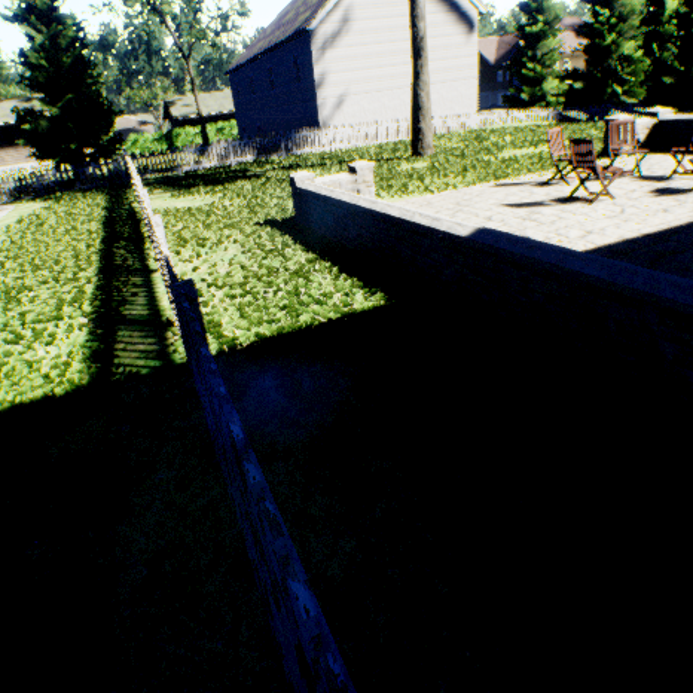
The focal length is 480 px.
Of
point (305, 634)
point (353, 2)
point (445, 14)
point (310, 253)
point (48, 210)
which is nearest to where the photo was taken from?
point (305, 634)

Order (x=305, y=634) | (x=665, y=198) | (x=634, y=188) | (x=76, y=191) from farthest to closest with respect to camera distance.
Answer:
(x=76, y=191), (x=634, y=188), (x=665, y=198), (x=305, y=634)

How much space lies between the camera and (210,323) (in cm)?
568

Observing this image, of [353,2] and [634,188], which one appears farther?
[353,2]

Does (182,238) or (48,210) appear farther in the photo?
(48,210)

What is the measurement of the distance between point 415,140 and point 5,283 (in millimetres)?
14024

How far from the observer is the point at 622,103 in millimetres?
31073

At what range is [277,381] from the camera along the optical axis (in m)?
4.41

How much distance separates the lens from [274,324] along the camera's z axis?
525 cm

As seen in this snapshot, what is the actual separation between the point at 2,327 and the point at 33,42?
70.2 ft

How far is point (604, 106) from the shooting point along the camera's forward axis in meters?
28.4

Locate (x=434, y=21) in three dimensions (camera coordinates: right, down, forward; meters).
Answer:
(4.84, -17.89, 25.05)

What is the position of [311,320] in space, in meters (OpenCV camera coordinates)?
(-0.41, -0.31, 5.33)

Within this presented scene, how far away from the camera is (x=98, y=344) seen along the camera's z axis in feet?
17.9

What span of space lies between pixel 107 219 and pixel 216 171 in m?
9.41

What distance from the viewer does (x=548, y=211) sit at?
859cm

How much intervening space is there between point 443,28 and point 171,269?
28.9m

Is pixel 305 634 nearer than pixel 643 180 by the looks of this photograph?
Yes

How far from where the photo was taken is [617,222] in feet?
25.0

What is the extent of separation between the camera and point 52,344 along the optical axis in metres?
5.55

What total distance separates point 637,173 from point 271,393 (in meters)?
9.93

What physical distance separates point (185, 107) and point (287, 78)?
27.6 m

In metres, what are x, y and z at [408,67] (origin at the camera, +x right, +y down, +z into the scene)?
(3.40, -15.54, 25.45)
